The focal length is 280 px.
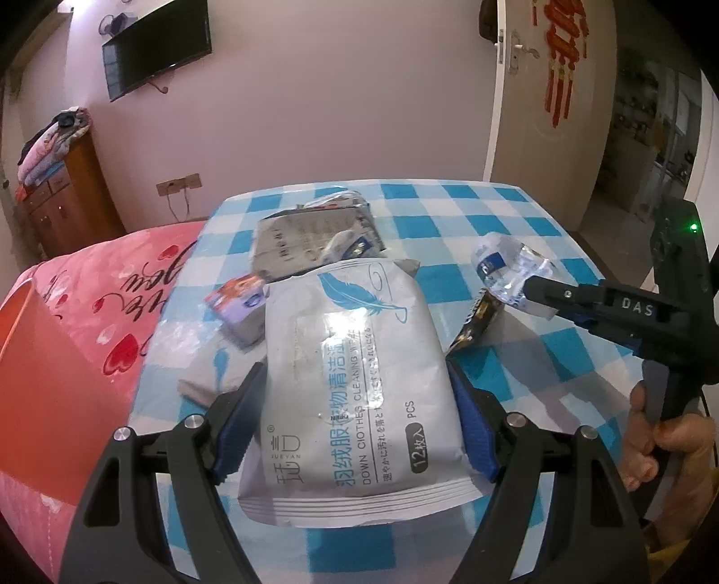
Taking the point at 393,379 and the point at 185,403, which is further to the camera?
the point at 185,403

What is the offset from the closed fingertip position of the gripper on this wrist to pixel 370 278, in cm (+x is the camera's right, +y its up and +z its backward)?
(0.8, 4.2, -0.8)

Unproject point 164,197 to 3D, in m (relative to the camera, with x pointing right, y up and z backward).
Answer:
(-1.229, 0.618, -1.382)

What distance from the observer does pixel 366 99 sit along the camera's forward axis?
1.103 metres

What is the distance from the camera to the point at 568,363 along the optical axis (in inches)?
8.01

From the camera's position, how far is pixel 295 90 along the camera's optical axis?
3.448 feet

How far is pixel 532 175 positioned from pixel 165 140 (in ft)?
6.485

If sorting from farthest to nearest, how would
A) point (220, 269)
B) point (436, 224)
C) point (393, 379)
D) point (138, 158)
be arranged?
1. point (138, 158)
2. point (436, 224)
3. point (220, 269)
4. point (393, 379)

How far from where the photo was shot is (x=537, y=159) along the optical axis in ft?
3.188

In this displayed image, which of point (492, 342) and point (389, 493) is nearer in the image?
point (389, 493)

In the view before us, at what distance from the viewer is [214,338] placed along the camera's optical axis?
0.218m

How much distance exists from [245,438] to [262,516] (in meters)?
0.032

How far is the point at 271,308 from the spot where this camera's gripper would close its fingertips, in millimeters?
50

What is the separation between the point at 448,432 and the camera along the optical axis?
0.084 meters

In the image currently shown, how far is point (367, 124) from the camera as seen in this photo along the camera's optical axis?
3.939 ft

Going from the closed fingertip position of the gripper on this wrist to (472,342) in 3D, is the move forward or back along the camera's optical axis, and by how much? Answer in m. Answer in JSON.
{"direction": "forward", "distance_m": 0.086}

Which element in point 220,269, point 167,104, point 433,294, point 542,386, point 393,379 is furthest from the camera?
point 167,104

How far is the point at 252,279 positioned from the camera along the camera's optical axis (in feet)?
0.784

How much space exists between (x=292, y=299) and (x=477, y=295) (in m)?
0.210

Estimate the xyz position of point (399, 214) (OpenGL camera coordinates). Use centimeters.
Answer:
(6.4, 11.5, -38.6)

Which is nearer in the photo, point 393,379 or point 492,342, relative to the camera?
point 393,379

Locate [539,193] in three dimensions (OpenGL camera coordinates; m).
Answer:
(0.950, 0.514, -1.123)

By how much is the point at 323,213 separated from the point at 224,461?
23.2 centimetres

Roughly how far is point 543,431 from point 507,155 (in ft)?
3.994

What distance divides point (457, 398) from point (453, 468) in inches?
1.09

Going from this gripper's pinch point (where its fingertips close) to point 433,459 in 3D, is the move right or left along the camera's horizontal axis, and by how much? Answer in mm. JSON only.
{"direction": "right", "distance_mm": 27}

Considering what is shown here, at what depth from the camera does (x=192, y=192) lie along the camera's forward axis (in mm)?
1394
